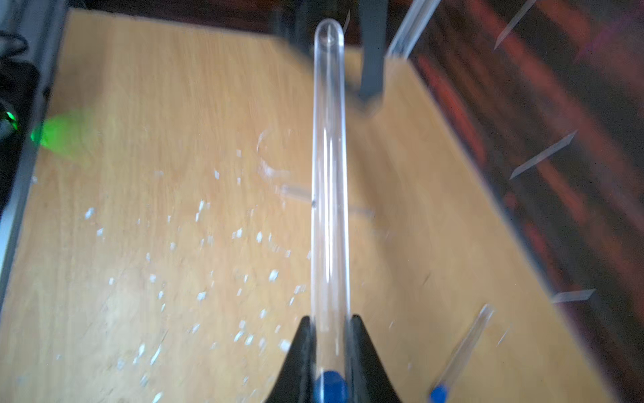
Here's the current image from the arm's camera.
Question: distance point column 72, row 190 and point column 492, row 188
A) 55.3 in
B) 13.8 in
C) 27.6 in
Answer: C

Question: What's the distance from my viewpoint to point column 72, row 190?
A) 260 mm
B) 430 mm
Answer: A

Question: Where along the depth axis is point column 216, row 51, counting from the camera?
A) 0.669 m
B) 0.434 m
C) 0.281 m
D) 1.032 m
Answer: B

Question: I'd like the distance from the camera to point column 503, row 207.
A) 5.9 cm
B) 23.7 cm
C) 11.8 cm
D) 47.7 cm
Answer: D

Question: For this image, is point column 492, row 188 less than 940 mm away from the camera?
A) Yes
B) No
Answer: A

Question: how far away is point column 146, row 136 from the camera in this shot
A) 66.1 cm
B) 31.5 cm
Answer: B

